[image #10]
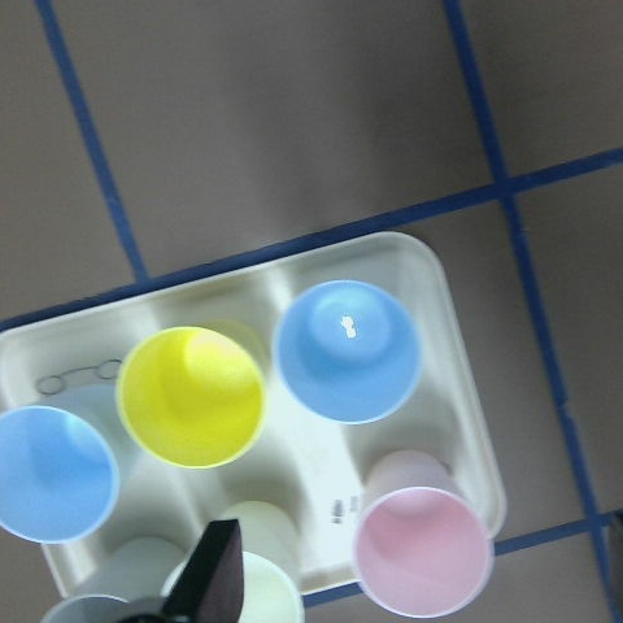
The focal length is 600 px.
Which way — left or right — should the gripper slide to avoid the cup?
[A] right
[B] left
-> [B]
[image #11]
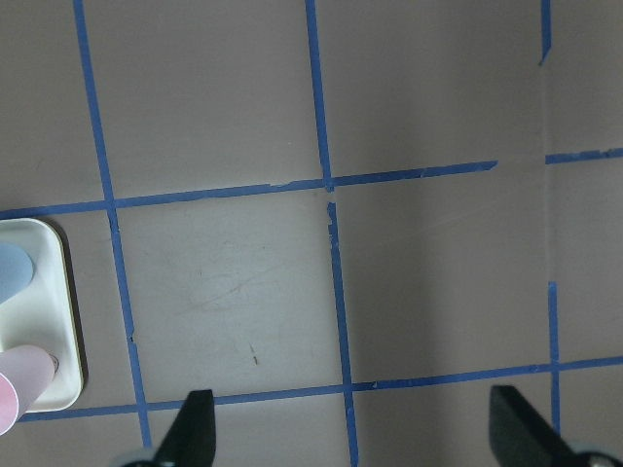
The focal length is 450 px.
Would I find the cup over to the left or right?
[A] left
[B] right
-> [A]
